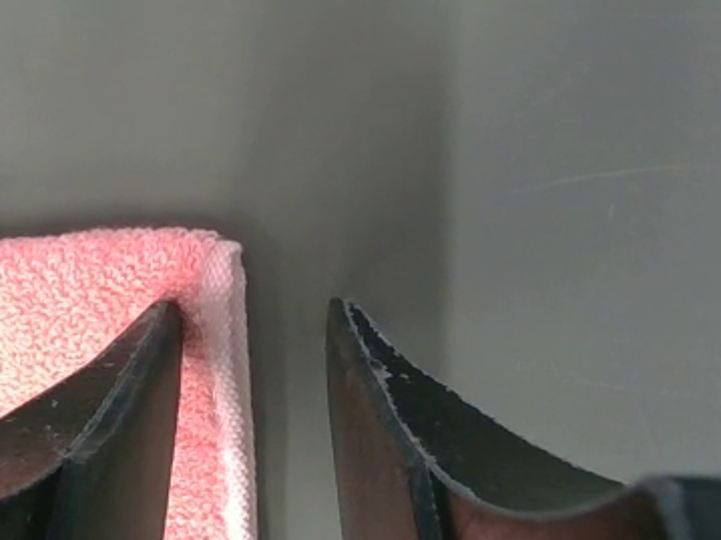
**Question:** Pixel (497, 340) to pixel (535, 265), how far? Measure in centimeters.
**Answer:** Best guess: 1.6 centimeters.

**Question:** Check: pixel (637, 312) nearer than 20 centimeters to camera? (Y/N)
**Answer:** Y.

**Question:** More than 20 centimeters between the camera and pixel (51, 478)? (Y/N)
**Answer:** N.

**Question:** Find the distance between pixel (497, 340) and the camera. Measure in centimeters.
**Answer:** About 15.1 centimeters.

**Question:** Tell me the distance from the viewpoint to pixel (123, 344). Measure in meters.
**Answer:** That's 0.113 meters.

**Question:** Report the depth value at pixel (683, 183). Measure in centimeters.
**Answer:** Maybe 14.1 centimeters.

